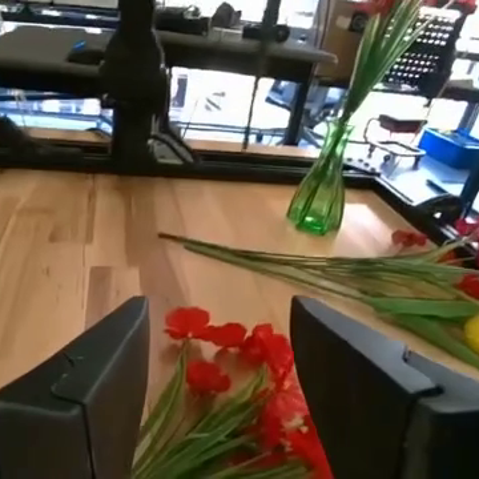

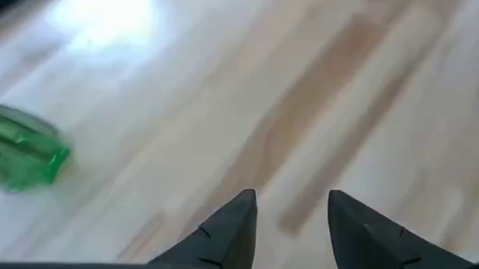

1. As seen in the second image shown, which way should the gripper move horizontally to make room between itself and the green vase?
right
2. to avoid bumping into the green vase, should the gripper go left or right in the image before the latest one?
left
